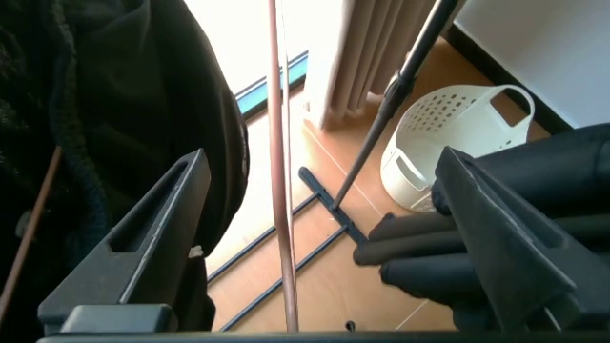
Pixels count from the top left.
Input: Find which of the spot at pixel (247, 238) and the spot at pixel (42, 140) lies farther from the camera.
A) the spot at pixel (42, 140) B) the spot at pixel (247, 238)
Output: B
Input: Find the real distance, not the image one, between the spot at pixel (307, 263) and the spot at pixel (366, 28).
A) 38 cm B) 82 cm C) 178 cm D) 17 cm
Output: B
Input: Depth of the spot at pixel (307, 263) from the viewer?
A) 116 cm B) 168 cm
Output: A
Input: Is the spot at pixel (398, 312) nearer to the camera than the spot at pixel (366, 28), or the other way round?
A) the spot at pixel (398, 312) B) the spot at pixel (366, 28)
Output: B
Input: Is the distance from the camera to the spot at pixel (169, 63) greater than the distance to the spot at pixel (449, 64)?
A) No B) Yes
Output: A
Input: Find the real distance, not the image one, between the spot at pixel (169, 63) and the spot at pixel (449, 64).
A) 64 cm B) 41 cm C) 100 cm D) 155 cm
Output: D
